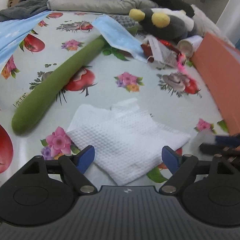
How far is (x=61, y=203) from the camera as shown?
47 millimetres

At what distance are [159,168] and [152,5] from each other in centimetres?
68.5

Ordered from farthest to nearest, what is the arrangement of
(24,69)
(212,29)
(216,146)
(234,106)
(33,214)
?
(212,29) > (234,106) > (24,69) > (216,146) > (33,214)

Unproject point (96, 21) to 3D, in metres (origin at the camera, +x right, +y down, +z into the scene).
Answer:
(-0.066, -0.251, 0.288)

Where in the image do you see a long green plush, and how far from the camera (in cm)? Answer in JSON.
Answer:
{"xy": [58, 81], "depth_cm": 20.5}

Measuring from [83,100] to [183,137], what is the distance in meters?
0.18

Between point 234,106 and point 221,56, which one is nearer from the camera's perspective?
point 234,106

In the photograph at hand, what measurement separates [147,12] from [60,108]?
42.5cm

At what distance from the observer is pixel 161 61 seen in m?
0.29

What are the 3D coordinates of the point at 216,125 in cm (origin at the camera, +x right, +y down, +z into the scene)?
(20.9, 1.3, 25.1)

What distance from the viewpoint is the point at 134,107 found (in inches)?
9.03

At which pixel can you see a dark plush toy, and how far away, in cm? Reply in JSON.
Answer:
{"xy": [165, 23], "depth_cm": 32.4}

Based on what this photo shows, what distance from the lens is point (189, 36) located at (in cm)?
44.2

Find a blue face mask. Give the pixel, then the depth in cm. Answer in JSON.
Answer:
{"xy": [120, 36], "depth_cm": 32.5}

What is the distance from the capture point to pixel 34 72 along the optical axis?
22.8 centimetres

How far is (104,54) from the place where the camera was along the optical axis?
0.992 ft

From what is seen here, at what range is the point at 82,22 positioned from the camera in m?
0.38

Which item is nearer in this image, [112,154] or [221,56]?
[112,154]

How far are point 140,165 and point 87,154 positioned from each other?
0.250 ft

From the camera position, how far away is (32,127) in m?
0.18

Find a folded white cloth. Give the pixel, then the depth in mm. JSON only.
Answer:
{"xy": [123, 136], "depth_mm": 187}
